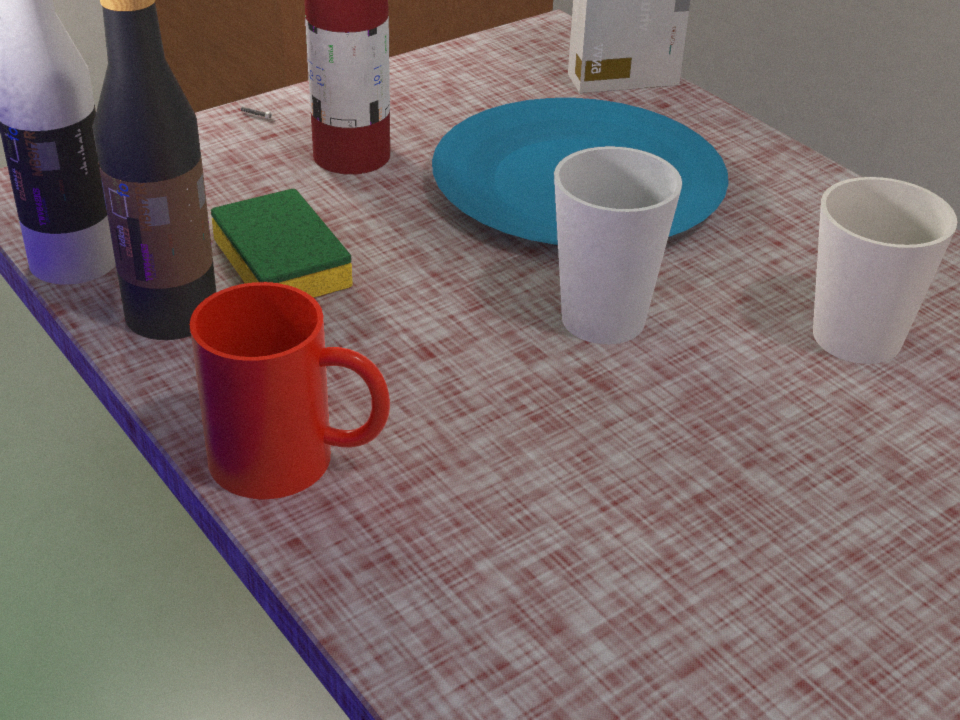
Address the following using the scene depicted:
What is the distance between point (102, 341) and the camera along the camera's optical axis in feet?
2.797

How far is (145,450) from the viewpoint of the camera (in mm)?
802

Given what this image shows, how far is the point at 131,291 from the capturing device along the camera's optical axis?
83.8cm

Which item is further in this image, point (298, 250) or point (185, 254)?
point (298, 250)

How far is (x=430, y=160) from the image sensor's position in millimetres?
1044

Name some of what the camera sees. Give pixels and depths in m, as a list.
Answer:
- mug [274, 393]: 0.700 m
- plate [537, 134]: 1.068 m

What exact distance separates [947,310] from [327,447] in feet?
1.422

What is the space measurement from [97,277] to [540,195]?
32.3 centimetres

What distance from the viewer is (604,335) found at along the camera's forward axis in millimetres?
859

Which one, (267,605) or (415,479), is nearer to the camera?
(267,605)

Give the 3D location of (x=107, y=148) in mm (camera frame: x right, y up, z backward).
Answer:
(-215, 122, -777)

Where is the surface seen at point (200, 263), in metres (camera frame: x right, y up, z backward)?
(-0.174, 0.060, -0.837)

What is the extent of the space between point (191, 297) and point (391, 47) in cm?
132.1

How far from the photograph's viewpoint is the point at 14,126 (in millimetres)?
830

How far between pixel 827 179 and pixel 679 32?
0.622 feet

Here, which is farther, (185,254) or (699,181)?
(699,181)

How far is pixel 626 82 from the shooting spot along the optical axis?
1143 millimetres

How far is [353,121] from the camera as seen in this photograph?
3.270 ft
